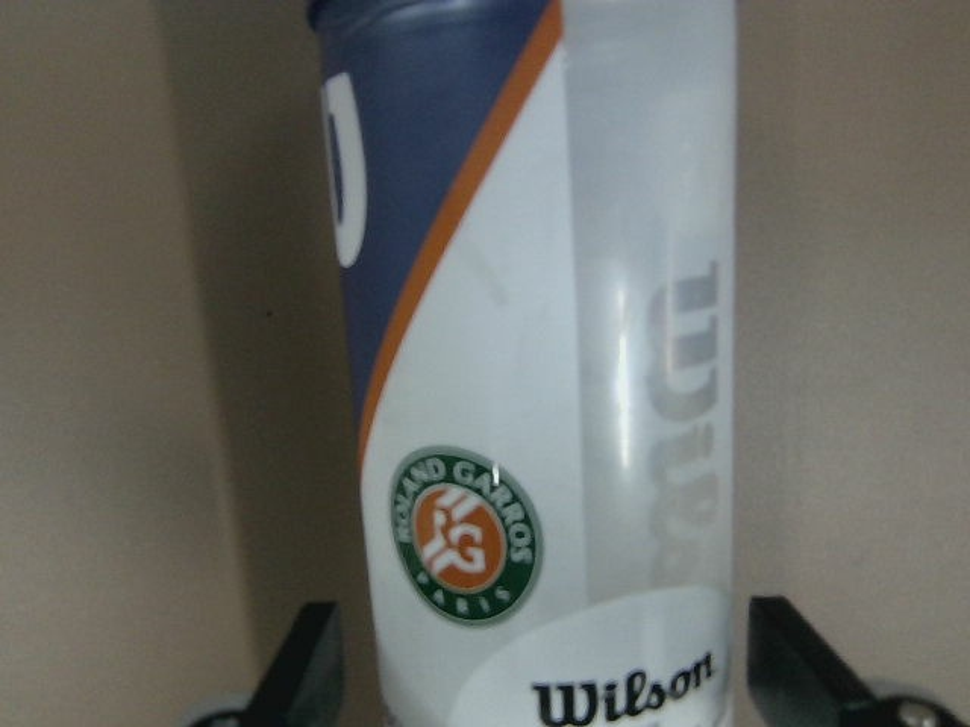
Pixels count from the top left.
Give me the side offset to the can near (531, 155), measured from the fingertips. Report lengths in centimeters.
Left by 0.5 cm
